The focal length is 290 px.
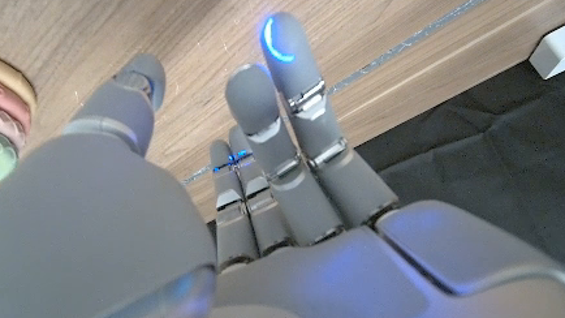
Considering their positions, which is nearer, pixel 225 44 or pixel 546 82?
pixel 225 44

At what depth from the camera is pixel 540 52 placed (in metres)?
0.534

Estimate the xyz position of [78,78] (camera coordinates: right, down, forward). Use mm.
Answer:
(-186, -67, 245)

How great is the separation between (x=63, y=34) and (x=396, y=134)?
0.581m

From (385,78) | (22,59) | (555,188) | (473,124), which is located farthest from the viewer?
(473,124)

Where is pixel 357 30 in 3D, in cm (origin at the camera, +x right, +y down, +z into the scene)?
(7.8, -12.7, 33.9)

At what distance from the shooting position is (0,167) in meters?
0.196

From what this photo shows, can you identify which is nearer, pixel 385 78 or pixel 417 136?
pixel 385 78

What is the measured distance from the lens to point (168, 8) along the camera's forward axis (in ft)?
0.750

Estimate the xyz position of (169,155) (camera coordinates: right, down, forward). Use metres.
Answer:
(-0.169, -0.004, 0.412)

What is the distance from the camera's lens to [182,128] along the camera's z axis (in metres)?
0.367

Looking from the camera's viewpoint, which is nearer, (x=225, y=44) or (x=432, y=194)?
(x=225, y=44)

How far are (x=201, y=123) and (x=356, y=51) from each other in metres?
0.206

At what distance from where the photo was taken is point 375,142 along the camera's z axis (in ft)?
2.118

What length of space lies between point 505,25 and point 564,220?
0.944 feet

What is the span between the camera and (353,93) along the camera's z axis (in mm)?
453

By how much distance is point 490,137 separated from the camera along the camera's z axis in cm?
56.6

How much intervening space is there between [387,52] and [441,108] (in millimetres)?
272

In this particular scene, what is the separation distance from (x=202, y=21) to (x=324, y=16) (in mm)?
123

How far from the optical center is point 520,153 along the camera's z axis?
544mm

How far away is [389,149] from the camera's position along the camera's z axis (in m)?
0.630

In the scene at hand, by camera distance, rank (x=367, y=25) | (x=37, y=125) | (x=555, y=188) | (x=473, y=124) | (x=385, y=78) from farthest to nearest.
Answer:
(x=473, y=124)
(x=555, y=188)
(x=385, y=78)
(x=367, y=25)
(x=37, y=125)

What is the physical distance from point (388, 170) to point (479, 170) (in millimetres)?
144
